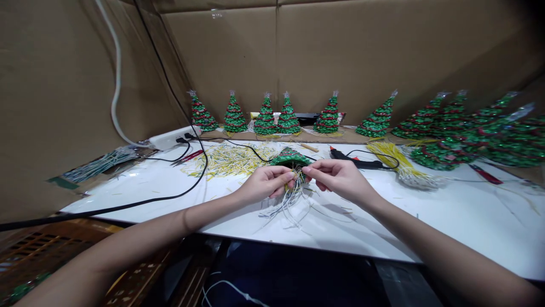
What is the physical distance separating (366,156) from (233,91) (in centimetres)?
53.8

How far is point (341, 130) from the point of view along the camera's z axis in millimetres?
563

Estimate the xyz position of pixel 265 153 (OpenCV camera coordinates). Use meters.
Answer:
(-0.019, -0.005, 0.436)

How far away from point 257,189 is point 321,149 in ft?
1.076

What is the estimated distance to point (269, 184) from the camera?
0.219 metres

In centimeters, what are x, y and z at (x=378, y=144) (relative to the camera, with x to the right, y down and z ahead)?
(35.6, -4.4, 44.2)

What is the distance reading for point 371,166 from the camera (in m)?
0.361

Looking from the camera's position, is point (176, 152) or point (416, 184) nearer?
point (416, 184)

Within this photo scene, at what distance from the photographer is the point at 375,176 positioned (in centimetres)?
34.3

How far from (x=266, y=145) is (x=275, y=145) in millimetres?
31

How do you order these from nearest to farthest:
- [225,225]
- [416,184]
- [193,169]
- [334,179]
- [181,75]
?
[334,179]
[225,225]
[416,184]
[193,169]
[181,75]

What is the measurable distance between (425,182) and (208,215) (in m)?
0.431

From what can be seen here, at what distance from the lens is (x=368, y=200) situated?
17.7 cm

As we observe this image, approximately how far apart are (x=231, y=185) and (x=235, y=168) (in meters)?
0.067

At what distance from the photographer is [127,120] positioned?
1.191 feet

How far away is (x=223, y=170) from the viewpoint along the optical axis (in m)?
0.366

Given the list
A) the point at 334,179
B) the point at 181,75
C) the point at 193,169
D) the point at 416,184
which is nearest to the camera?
the point at 334,179

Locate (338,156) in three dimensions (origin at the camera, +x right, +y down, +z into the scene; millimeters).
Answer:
(193, 9, 384)

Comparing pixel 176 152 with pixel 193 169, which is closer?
pixel 193 169

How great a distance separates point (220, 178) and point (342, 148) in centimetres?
41.1

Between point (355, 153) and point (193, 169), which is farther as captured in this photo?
point (355, 153)

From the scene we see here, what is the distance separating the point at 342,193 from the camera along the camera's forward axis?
0.610 ft

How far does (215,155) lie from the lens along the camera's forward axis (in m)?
0.431
